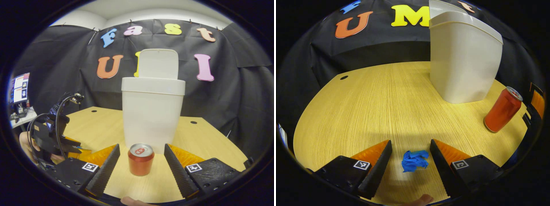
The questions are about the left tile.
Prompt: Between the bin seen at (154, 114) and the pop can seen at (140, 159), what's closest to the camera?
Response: pop can

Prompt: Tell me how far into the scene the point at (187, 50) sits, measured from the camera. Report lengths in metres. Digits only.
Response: 0.619

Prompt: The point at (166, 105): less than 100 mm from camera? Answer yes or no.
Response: No.

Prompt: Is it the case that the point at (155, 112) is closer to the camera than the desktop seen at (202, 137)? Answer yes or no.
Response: Yes.

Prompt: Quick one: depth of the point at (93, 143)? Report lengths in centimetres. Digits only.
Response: 33.5

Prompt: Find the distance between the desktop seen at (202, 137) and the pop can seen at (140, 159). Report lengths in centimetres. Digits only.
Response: 40.1

